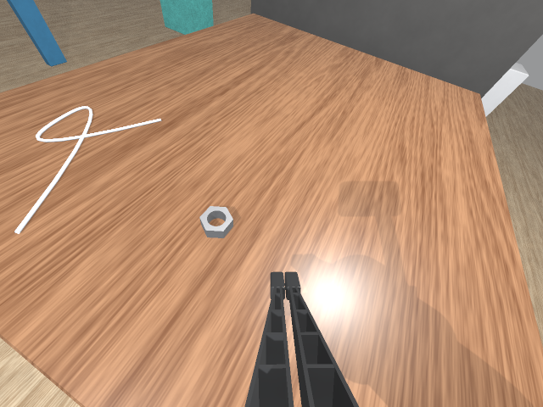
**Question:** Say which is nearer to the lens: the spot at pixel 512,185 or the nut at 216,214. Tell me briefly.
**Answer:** The nut at 216,214 is closer to the camera.

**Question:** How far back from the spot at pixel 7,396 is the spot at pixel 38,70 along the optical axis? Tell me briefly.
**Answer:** The spot at pixel 38,70 is 92.2 centimeters farther back.

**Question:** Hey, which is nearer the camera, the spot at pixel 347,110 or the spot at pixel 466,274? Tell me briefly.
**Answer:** The spot at pixel 466,274, I think.

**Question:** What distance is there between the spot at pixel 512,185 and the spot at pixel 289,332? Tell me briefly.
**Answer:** roughly 223.9 centimeters

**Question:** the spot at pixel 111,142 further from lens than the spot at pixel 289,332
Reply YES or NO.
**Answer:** YES.

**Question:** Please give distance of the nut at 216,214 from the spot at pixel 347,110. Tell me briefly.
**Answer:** My estimate is 37.5 centimeters.

